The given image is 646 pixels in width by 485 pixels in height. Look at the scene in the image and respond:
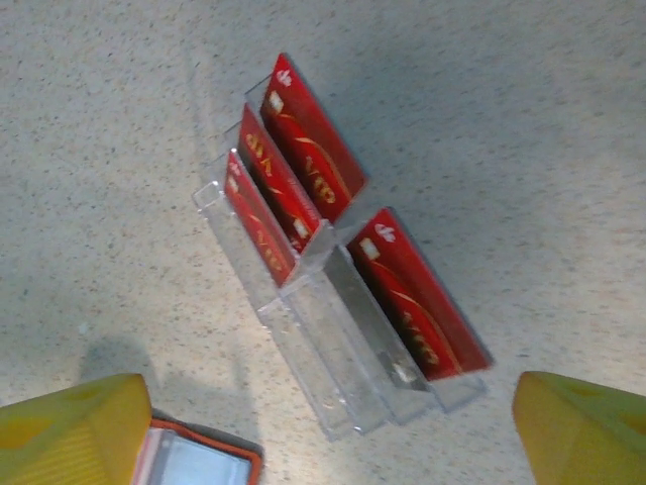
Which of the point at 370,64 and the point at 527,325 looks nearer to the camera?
the point at 527,325

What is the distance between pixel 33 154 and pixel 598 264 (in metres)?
0.469

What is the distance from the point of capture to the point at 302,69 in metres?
0.326

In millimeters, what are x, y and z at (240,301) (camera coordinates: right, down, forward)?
(-65, 42, 306)

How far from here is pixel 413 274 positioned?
187mm

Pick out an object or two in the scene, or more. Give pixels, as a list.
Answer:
- clear plastic rack [343,344]

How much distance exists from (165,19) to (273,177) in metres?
0.229

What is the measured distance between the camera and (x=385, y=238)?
19.4cm

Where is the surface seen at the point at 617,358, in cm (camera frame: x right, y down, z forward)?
(19.8, 7.5, 26.4)

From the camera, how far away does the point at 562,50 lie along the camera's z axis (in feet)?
0.976

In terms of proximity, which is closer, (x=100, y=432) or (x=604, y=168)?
(x=100, y=432)

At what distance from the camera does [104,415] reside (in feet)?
0.255

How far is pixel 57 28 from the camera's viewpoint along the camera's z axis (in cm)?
36.6

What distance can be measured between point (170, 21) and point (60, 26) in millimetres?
111

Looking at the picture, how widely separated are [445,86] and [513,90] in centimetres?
5.0

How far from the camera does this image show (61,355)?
321 millimetres

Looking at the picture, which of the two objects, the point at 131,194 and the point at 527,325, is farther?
the point at 131,194

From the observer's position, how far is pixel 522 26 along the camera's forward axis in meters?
0.304
